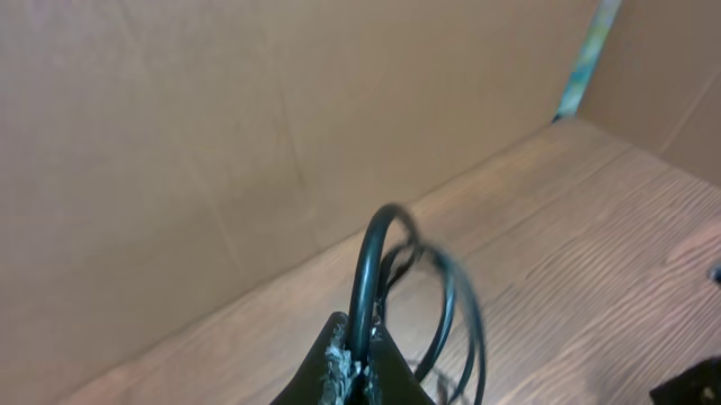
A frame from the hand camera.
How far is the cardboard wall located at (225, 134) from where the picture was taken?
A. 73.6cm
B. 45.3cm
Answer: B
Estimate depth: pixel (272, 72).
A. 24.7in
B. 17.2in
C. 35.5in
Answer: B
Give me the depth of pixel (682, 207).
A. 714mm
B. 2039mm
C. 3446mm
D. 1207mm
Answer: A
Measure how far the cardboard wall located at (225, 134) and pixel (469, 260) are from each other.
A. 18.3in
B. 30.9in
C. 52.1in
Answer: A
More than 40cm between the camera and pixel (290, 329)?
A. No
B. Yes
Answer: B
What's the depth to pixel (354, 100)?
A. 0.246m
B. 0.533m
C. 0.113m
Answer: B
